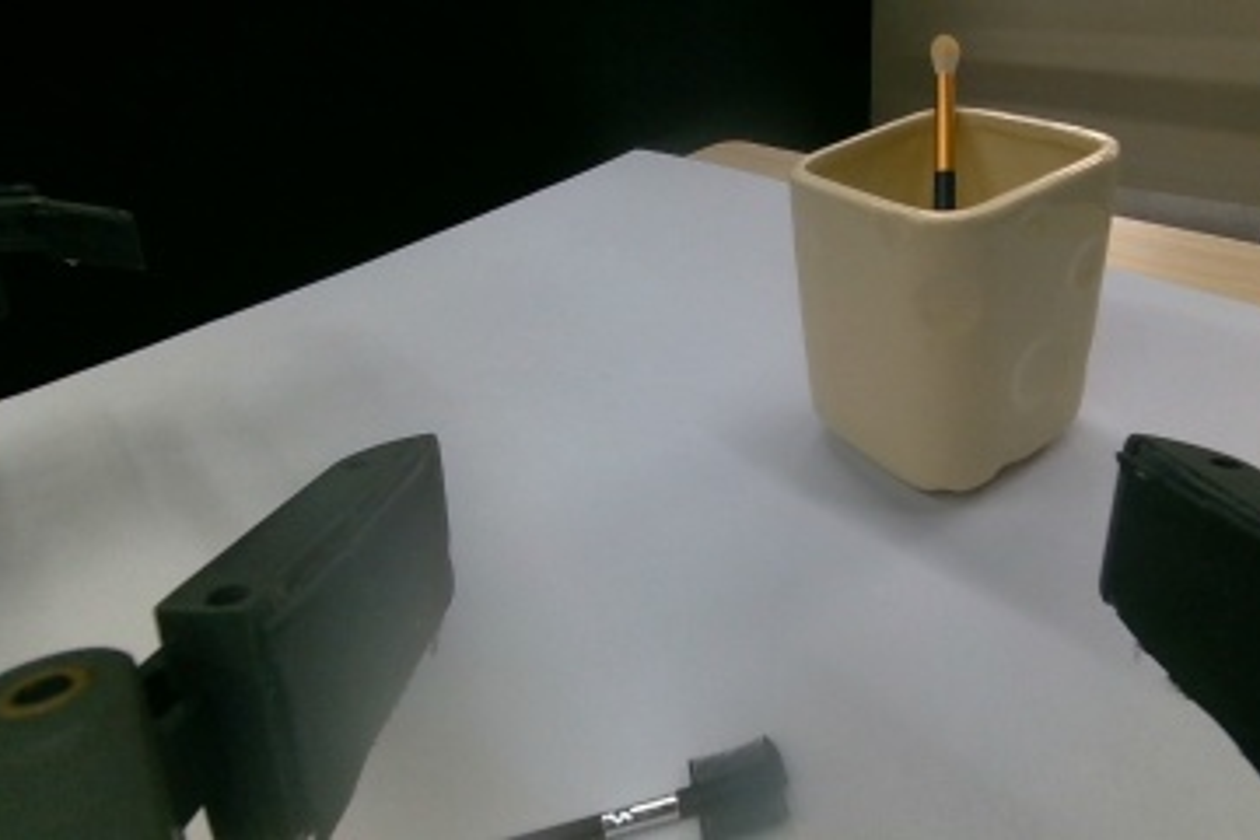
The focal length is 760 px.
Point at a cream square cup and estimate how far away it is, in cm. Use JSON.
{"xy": [953, 295], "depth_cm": 21.8}
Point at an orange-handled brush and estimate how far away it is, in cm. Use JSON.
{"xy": [943, 113], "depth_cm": 27.2}
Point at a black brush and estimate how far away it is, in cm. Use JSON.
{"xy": [691, 792], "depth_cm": 20.2}
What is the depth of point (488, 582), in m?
0.278
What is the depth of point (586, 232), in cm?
53.5
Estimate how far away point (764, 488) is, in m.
0.294
